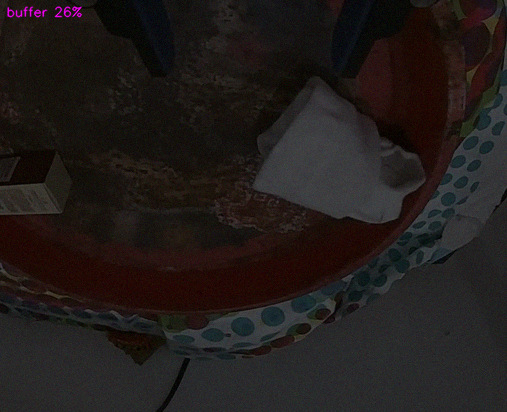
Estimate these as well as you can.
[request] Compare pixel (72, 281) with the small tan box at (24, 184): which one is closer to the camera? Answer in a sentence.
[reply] The small tan box at (24, 184) is in front.
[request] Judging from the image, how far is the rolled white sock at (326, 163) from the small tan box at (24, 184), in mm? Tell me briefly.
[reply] Estimated: 167 millimeters.
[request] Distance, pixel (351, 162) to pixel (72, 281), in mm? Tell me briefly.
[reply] About 240 millimeters, straight-line.
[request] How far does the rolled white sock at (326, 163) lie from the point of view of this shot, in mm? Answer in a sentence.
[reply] It's about 164 millimeters away.
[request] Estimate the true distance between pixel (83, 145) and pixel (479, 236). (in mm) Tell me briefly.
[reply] Best guess: 849 millimeters.
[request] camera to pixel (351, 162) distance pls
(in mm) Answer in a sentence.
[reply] It's 162 millimeters away.
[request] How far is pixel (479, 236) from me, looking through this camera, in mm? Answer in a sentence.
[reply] It's about 760 millimeters away.
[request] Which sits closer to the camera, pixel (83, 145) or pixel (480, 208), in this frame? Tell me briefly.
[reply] Pixel (83, 145).
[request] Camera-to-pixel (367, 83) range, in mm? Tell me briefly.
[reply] About 180 millimeters from the camera.
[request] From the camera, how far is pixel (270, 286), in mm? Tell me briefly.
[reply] Looks like 291 millimeters.
